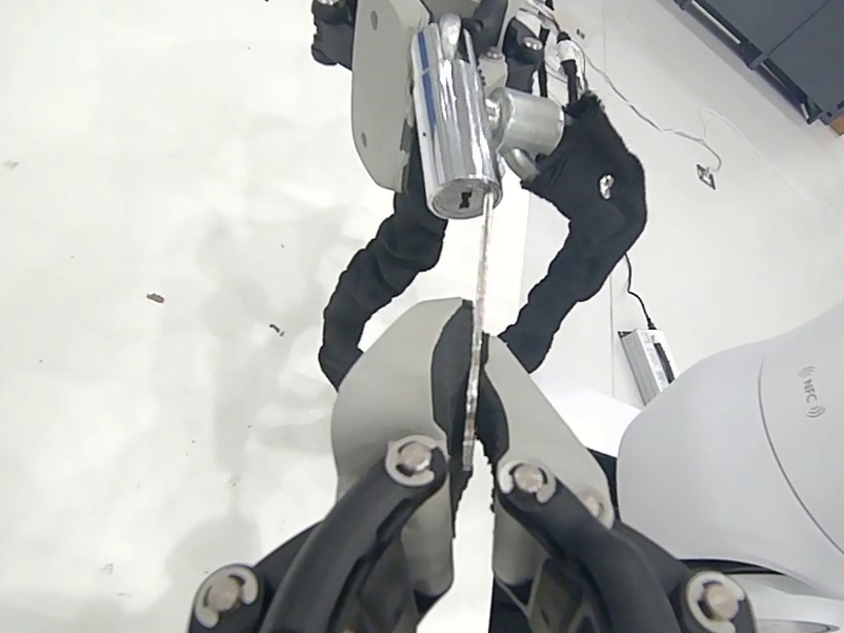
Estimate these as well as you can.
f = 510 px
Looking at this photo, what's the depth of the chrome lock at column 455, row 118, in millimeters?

123 millimeters

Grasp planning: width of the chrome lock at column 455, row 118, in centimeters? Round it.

2 centimeters

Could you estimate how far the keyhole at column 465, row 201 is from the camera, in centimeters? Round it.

13 centimeters

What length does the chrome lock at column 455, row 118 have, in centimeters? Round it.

5 centimeters

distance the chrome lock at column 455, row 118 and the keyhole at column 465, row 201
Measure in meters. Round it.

0.02 meters

